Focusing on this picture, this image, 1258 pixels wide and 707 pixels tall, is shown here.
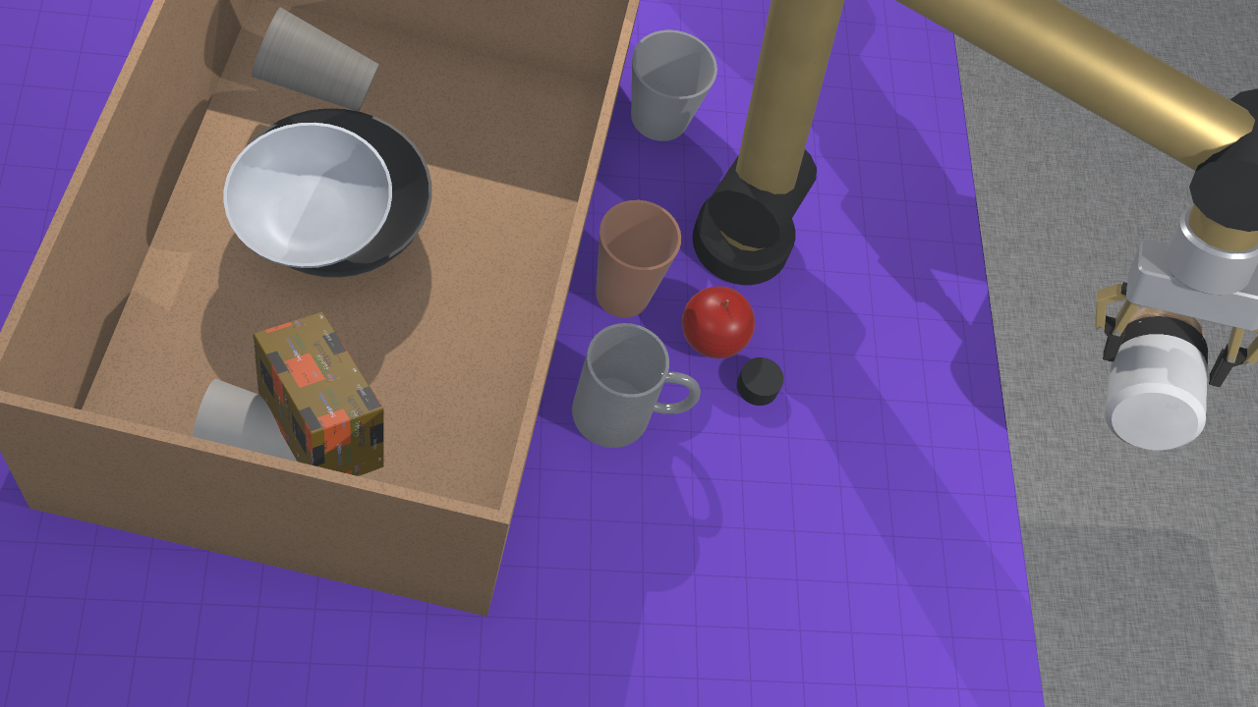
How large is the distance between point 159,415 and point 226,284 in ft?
0.477

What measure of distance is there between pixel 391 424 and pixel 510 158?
0.320 metres

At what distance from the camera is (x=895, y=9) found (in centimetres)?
170.1

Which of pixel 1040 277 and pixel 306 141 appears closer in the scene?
pixel 306 141

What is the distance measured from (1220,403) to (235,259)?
1808 millimetres

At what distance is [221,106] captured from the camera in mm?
1497

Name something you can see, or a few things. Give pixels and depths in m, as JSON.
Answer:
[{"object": "box", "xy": [319, 397], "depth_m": 1.210}, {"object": "cup", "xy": [313, 63], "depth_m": 1.401}]

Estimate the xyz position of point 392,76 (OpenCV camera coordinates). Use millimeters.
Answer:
(-243, -286, 1546)

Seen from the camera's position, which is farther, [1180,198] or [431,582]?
[1180,198]

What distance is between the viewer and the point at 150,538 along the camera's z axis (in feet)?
4.216

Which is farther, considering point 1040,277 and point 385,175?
point 1040,277

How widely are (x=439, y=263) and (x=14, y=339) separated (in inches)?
17.20

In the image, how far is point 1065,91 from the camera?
1.153 meters

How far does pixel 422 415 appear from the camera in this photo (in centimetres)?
137.4

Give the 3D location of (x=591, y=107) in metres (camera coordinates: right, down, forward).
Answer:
(-0.039, -0.257, 1.567)

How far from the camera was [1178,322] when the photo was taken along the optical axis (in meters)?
1.343

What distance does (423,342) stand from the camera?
1409 mm

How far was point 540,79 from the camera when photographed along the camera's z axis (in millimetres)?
1574
